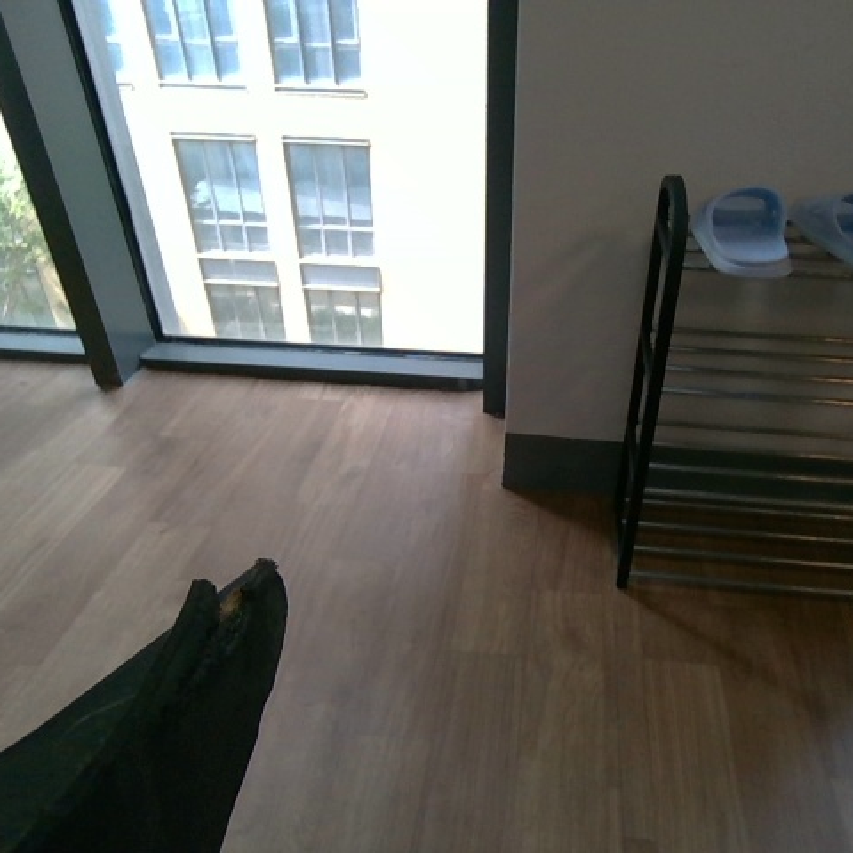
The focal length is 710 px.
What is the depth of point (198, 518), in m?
1.120
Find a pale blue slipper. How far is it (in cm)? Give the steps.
Position in the image: (738, 226)
Edges: (693, 231), (782, 231)
Span in pixels = 782 - 693 = 89 px
Physical span ~ 9.1 cm
Depth = focal length * physical span / span in pixels = 710 * 9.1 / 89 = 72.6 cm
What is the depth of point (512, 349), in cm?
101.5
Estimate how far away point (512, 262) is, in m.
0.941
